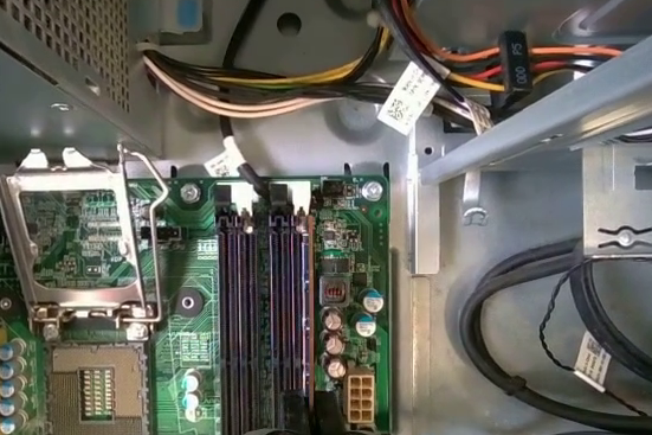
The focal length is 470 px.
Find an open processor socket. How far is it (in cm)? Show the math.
Location: (94, 390)
Endpoints: (49, 396), (146, 394)
Apparent span = √((146 − 49)² + (396 − 394)²) = 97 px
Real span ≈ 3.9 cm
Distance from the camera = focal length × real span / apparent span = 470 × 3.9 / 97 = 18.9 cm
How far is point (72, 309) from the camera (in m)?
0.182
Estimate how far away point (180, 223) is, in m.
0.186
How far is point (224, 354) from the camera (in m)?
0.181
